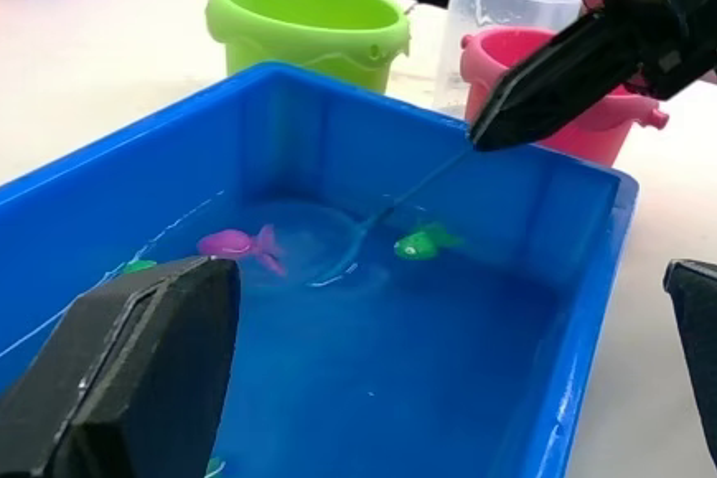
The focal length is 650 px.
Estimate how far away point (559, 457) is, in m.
0.16
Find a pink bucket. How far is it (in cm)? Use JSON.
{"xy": [480, 73], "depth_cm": 33.2}
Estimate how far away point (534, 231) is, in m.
0.30
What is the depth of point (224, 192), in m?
0.32
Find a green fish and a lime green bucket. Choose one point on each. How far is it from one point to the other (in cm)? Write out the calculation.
Green fish: at (417, 246), depth ≈ 32.3 cm
Lime green bucket: at (345, 15), depth ≈ 41.2 cm
Difference in the image plane ≈ 16.3 cm
Depth difference = 41.2 - 32.3 = 8.9 cm
Straight-line distance = √(difference in the image plane² + depth difference²) = √(16.3² + 8.9²) = 18.6 cm
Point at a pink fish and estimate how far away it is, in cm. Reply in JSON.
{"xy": [234, 246], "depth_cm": 30.8}
